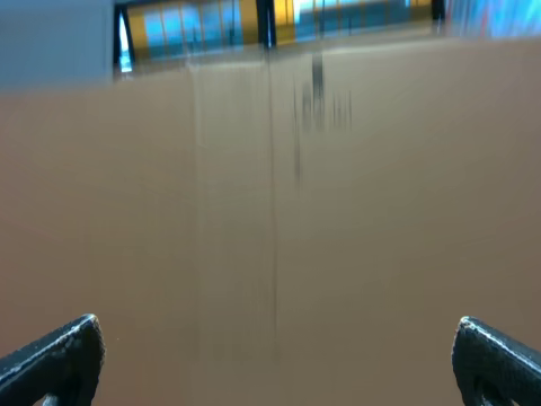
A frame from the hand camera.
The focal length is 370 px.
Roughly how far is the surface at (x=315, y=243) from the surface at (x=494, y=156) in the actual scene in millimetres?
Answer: 336 millimeters
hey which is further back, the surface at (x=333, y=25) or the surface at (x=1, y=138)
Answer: the surface at (x=333, y=25)
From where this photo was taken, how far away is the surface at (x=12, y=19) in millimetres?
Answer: 3181 millimeters
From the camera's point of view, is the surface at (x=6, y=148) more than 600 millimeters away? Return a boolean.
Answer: true
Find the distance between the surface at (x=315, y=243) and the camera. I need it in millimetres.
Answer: 669 millimeters
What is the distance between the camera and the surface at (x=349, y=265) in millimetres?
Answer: 653 millimeters
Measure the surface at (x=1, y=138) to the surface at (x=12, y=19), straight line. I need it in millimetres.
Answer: 3201 millimeters
